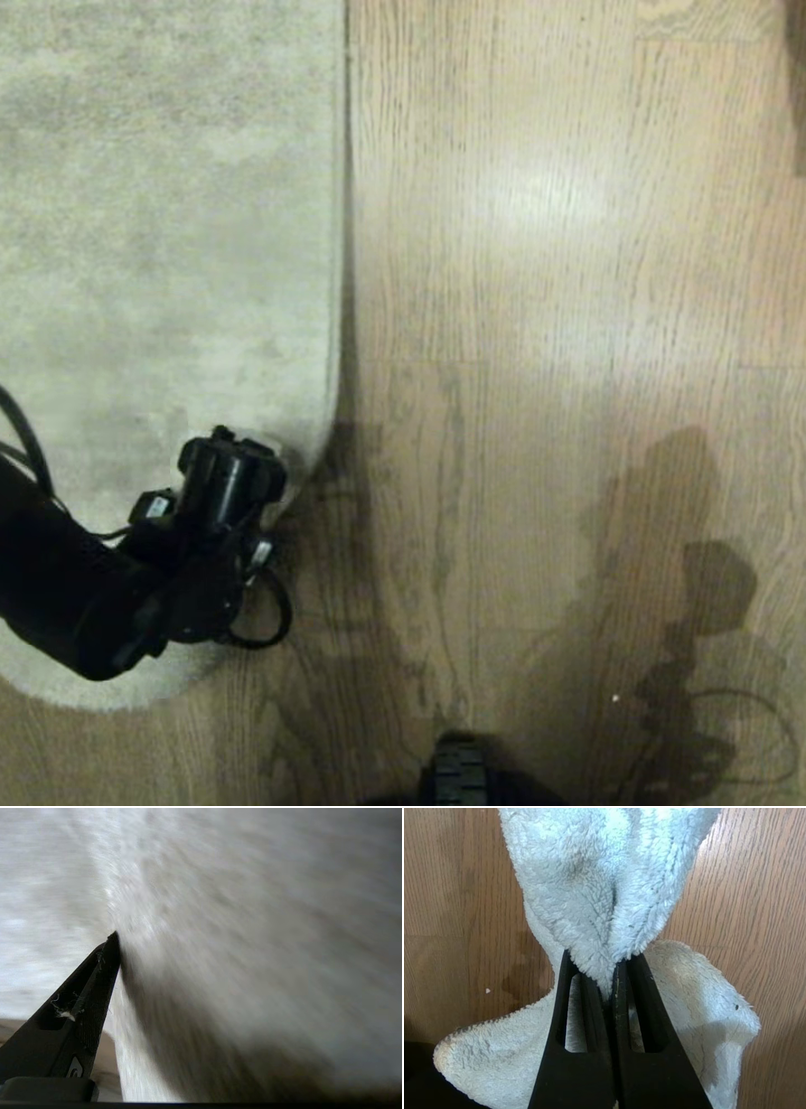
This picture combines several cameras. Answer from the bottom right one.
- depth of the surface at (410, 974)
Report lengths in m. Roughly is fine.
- 0.50m
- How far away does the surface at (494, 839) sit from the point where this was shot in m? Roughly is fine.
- 0.43m
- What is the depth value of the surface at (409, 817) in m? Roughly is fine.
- 0.42m
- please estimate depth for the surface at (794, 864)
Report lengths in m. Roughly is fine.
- 0.46m
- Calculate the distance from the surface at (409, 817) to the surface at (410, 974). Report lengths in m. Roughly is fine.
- 0.22m
